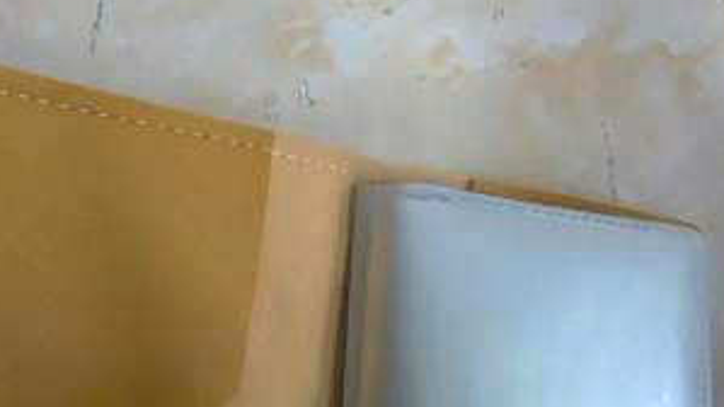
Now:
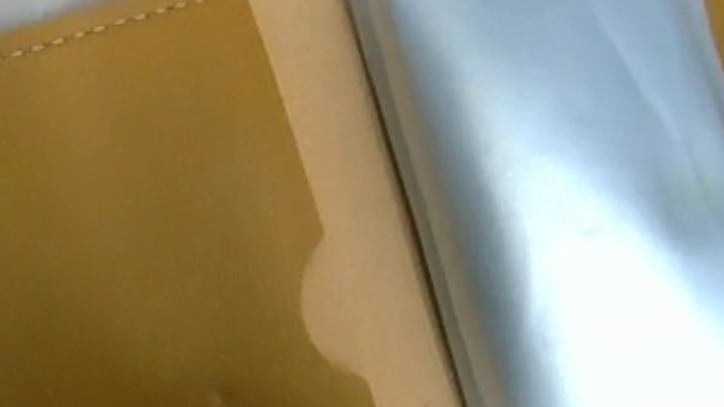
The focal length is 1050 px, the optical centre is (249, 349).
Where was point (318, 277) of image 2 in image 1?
moved
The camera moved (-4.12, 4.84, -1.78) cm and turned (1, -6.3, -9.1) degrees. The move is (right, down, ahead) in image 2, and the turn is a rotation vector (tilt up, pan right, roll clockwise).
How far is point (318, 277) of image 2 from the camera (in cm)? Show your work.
Same point in image 1: it moved, so can't triangulate
Depth by eye ≈ 16.4 cm
